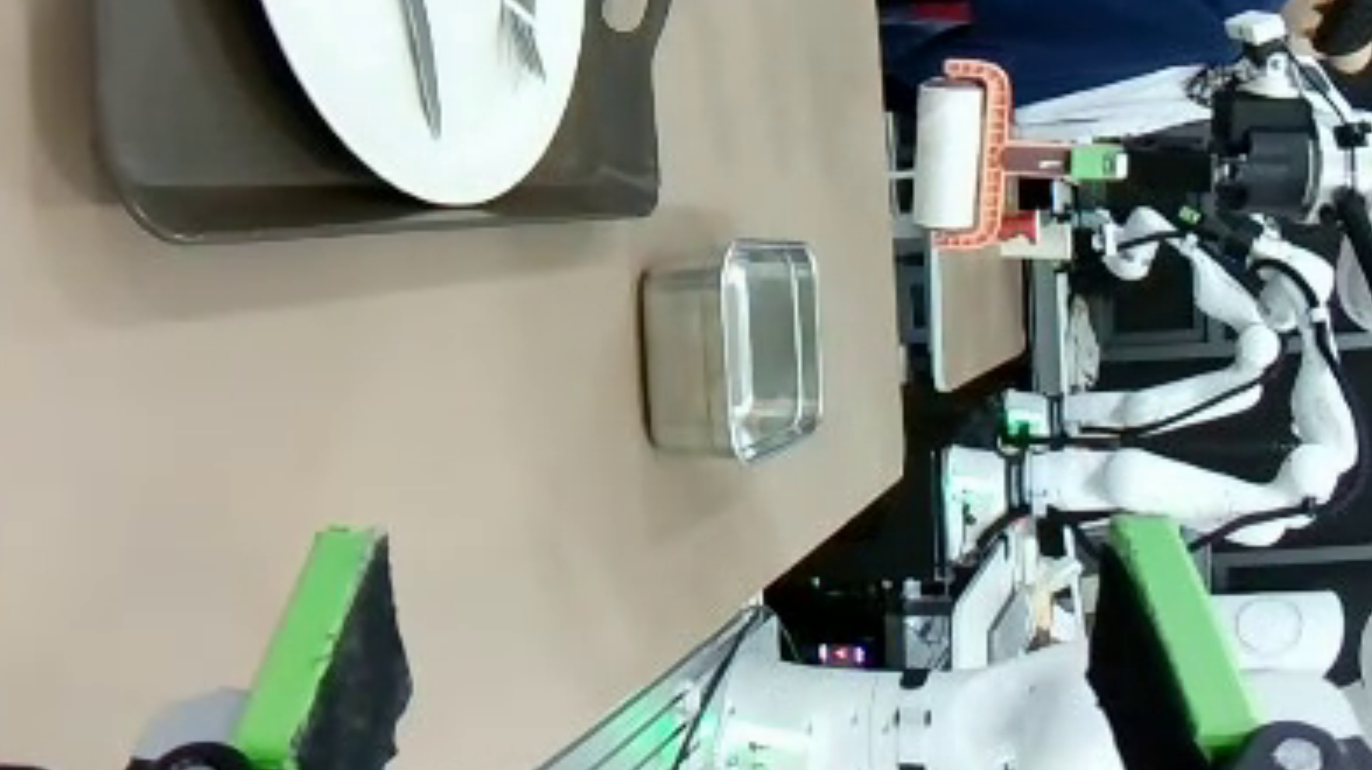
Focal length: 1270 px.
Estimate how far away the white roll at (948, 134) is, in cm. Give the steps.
Physical size: about 10.3 cm
Endpoints: (948, 82), (948, 229)
Size in the image = 229 - 82 = 147 px
Distance from the camera = focal length * physical size / size in the image = 1270 * 10.3 / 147 = 89.0 cm
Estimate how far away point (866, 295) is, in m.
1.209
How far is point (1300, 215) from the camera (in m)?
0.862
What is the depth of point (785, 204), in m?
0.986
